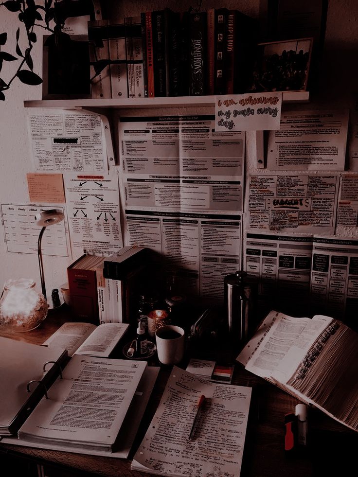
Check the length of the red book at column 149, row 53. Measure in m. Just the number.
0.22
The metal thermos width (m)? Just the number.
0.07
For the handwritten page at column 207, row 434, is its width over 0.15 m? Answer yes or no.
yes
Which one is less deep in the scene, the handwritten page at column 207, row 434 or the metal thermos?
handwritten page
